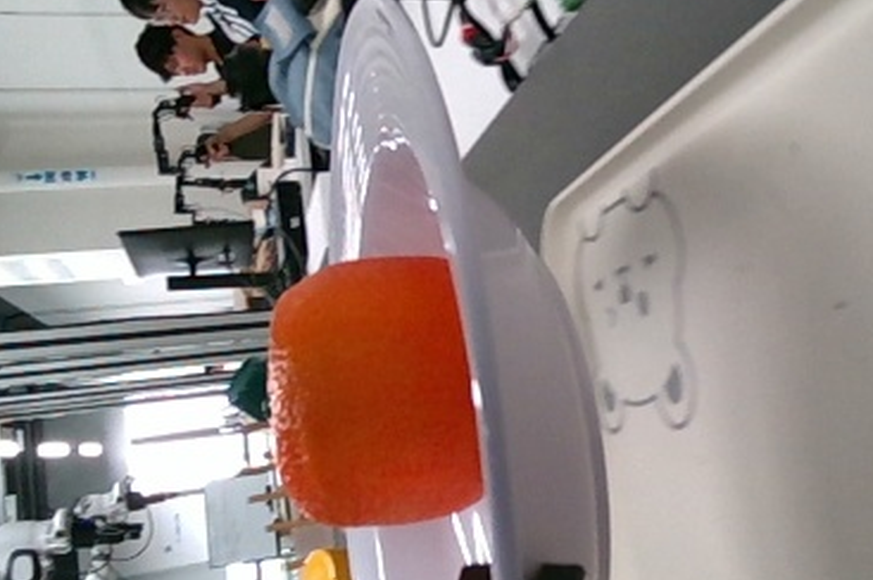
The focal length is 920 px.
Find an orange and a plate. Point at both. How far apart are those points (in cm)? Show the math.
Orange: pixel (369, 381), depth ≈ 20.1 cm
Plate: pixel (405, 198), depth ≈ 23.8 cm
Offset in the image plane ≈ 4.4 cm
Depth offset = 23.8 − 20.1 = 3.7 cm
Total distance = √(offset in the image plane² + depth offset²) = √(4.4² + 3.7²) = 5.7 cm
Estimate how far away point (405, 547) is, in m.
0.277
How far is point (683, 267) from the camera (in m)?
0.336
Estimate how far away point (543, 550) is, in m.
0.146
